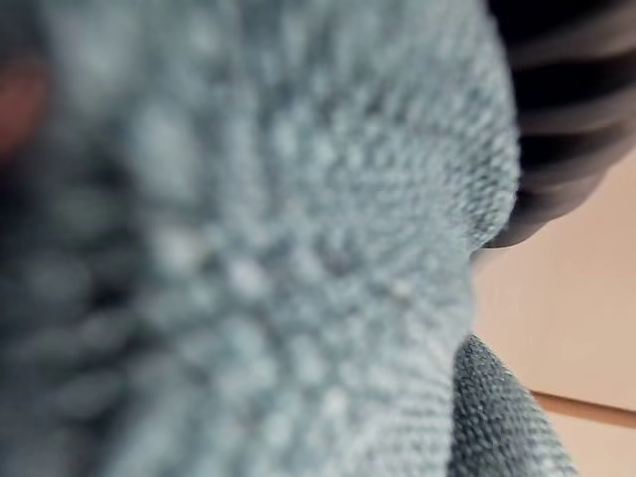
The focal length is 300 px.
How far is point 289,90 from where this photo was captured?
0.140ft

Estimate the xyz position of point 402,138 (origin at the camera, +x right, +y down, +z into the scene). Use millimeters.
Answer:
(13, -18, 49)

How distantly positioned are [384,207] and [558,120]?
4.5cm

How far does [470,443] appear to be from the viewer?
65mm

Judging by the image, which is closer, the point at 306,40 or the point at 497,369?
the point at 306,40

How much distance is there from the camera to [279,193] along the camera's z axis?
0.043 metres

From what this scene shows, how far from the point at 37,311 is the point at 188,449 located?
0.074 feet

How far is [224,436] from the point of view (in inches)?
1.58

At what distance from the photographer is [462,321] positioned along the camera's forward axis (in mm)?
64

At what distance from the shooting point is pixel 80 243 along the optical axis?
35mm

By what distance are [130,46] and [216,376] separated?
4.0cm

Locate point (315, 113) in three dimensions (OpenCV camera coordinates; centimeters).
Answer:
(-0.2, -2.0, 4.4)

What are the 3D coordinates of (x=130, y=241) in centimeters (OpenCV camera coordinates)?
(-2.2, -0.1, 3.5)

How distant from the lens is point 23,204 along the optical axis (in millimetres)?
35

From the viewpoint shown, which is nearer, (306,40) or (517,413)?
(306,40)

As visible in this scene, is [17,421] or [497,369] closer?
[17,421]

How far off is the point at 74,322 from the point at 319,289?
2.9 cm

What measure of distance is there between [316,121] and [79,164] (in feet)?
0.100

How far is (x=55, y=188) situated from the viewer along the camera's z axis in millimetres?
35

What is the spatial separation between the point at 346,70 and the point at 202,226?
0.104 ft

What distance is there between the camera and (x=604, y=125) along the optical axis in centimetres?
6.1
